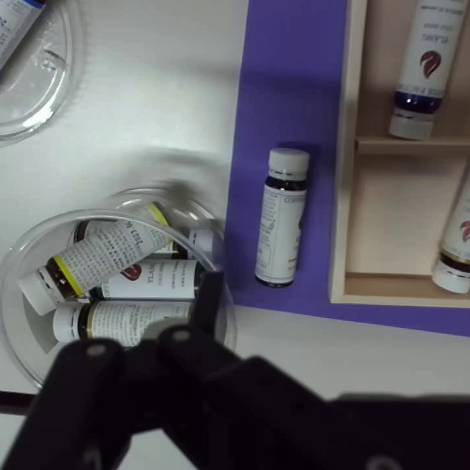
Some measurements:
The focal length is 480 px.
Taking its longest dimension, the small white-labelled bottle at [286, 190] measures about 7.9 cm.
To fit around the small white-labelled bottle at [286, 190], the fingers should spread 2.1 cm.
